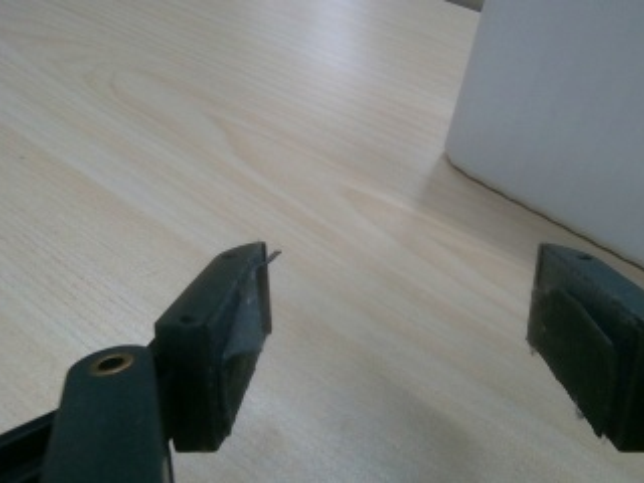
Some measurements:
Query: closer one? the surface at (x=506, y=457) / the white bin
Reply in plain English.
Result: The surface at (x=506, y=457) is closer.
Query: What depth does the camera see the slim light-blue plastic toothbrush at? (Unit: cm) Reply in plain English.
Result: I don't see any slim light-blue plastic toothbrush in this image.
